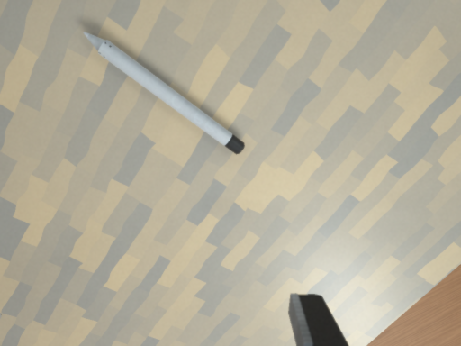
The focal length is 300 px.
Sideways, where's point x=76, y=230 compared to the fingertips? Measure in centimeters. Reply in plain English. Compared with the fingertips, point x=76, y=230 sits off to the side by 7.3 cm to the left.
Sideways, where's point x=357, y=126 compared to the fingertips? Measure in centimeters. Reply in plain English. Compared with the fingertips, point x=357, y=126 sits off to the side by 10.4 cm to the right.
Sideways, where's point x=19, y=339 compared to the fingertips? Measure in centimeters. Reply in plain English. Compared with the fingertips, point x=19, y=339 sits off to the side by 13.6 cm to the left.
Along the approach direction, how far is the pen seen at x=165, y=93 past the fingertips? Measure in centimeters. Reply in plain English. The approach-axis offset between the TCP and the pen seen at x=165, y=93 is 9.3 cm.
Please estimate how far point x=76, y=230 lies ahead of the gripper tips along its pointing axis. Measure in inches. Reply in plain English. Along where the gripper points, the separation between its tips and point x=76, y=230 is 4.0 in.
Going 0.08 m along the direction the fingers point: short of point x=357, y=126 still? yes
